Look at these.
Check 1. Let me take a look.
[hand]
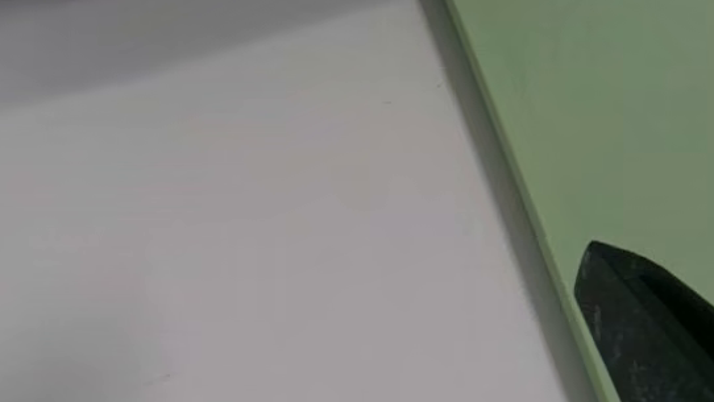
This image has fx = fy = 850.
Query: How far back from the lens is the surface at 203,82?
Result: 350 mm.
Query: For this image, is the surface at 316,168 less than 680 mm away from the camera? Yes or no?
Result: Yes.
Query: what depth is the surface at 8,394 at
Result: 293 mm.
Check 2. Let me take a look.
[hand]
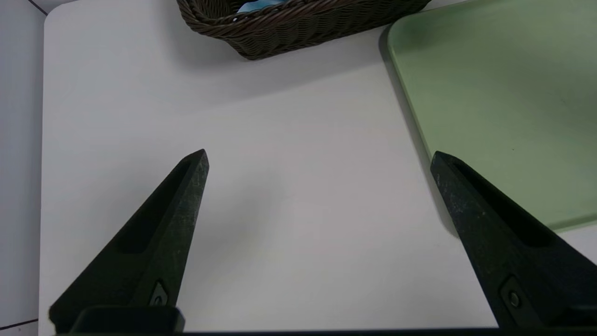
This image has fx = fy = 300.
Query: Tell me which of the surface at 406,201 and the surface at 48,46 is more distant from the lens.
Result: The surface at 48,46.
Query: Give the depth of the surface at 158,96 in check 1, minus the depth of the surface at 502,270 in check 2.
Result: 266 mm.
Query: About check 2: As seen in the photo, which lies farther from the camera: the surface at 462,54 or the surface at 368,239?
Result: The surface at 462,54.
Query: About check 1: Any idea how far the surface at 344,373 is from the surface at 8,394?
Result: 125 mm.
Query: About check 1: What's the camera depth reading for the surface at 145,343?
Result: 306 mm.
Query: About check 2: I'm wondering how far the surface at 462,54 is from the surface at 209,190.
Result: 326 mm.
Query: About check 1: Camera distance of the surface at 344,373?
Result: 310 mm.
